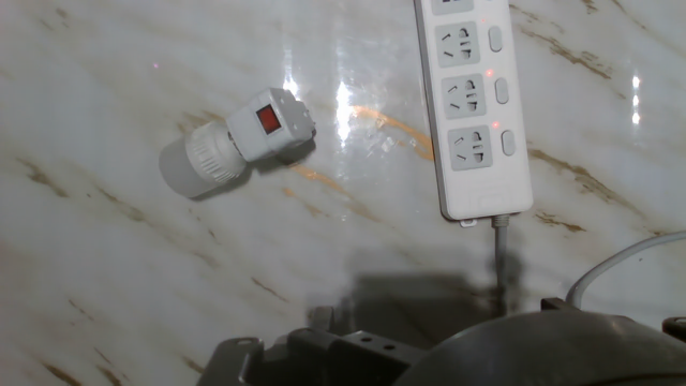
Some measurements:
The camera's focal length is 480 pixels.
Tell me the distance between the camera and the point at (x=115, y=279). [cm] Just the number.
31.4
How far from the camera would you say the point at (x=49, y=50) is? [cm] Just the number.
29.8
Need depth of the point at (x=151, y=253) from the camera. [cm] Just the number.
31.2
